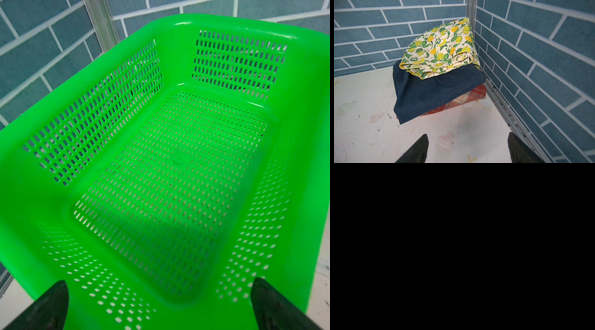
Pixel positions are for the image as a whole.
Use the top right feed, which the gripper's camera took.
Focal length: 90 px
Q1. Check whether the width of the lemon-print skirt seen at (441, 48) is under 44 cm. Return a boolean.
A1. True

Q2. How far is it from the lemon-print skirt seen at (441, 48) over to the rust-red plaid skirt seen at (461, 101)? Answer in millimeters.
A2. I get 161 mm.

